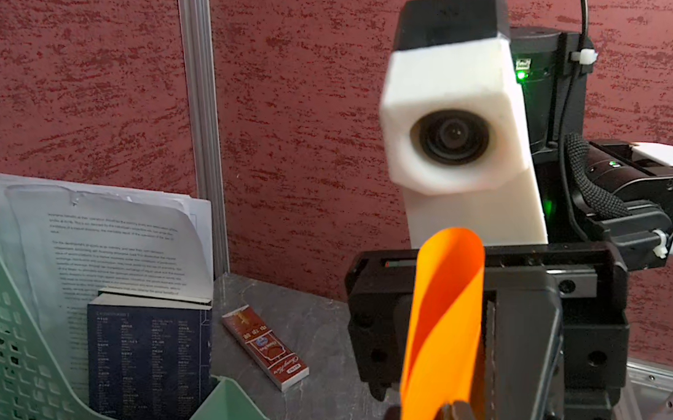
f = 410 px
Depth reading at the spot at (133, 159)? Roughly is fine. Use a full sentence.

In this image, the depth of the spot at (133, 159) is roughly 0.73 m.

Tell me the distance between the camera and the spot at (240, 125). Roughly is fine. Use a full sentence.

The camera's distance to the spot at (240, 125) comes out to 0.83 m.

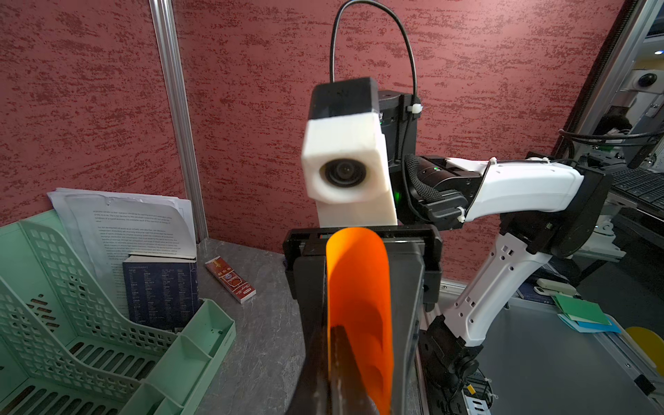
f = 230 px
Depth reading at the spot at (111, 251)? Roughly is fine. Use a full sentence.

In this image, the depth of the spot at (111, 251) is roughly 0.47 m.

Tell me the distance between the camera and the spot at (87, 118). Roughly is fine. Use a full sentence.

The camera's distance to the spot at (87, 118) comes out to 0.47 m.

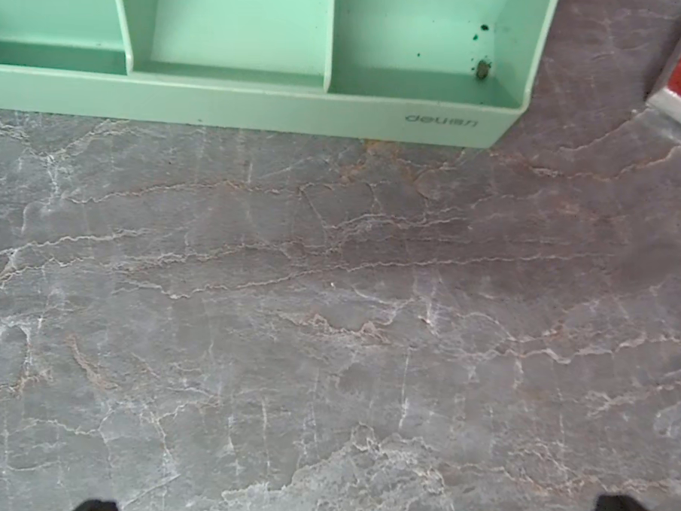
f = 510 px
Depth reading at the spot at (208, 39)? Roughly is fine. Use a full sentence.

In this image, the depth of the spot at (208, 39) is roughly 0.22 m.

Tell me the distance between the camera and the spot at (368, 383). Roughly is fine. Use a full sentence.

The camera's distance to the spot at (368, 383) comes out to 0.23 m.

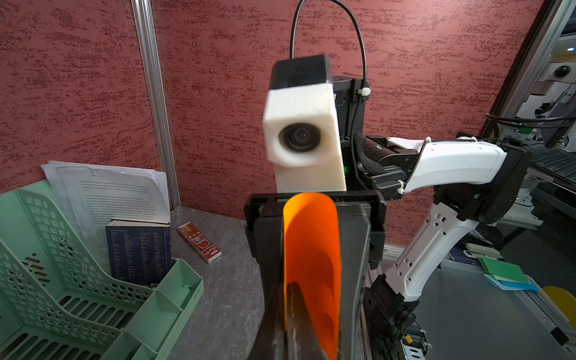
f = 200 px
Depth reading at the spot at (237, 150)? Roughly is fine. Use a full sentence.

In this image, the depth of the spot at (237, 150) is roughly 0.73 m.

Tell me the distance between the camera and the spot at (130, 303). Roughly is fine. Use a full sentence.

The camera's distance to the spot at (130, 303) comes out to 0.48 m.

